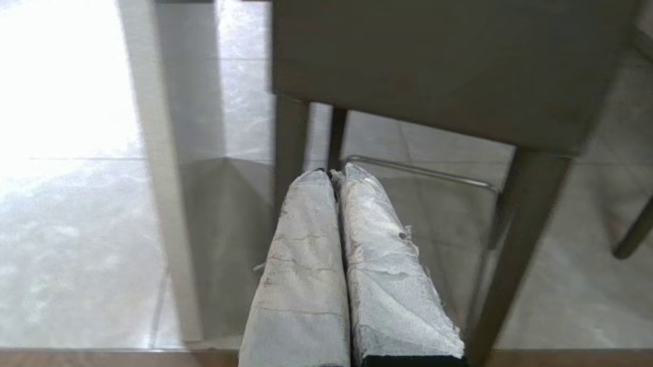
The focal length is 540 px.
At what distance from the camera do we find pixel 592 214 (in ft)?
4.464

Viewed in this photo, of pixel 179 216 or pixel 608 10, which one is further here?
pixel 179 216

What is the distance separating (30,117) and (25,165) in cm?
24.9

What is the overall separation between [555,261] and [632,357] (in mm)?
252

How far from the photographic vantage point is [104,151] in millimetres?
1422

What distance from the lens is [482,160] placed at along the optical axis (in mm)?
1502

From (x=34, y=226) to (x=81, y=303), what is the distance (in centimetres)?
27.6

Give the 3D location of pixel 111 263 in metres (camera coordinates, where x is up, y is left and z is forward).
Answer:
(-0.173, 0.465, 1.113)

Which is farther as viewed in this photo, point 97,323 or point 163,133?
point 97,323

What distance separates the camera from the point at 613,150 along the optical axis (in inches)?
62.75

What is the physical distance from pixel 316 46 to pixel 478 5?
6.99 inches

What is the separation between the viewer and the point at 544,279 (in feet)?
3.871

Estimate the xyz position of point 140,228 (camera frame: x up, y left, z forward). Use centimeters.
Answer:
(-10.4, 43.3, 120.6)

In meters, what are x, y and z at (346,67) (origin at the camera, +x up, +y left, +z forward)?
(0.133, -0.020, 0.628)

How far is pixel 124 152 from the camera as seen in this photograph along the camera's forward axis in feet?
4.663

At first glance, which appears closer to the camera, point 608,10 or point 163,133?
point 608,10

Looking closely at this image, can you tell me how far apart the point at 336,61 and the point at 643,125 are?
4.725 ft

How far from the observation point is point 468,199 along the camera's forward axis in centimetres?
137.1

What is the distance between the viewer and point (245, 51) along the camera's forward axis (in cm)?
191.5

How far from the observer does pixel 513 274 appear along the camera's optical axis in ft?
2.415

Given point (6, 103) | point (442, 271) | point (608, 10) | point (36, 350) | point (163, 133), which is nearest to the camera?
point (608, 10)

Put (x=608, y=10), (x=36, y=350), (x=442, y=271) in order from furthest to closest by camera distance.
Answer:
(x=442, y=271) → (x=36, y=350) → (x=608, y=10)

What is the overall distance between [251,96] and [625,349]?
1.189 metres
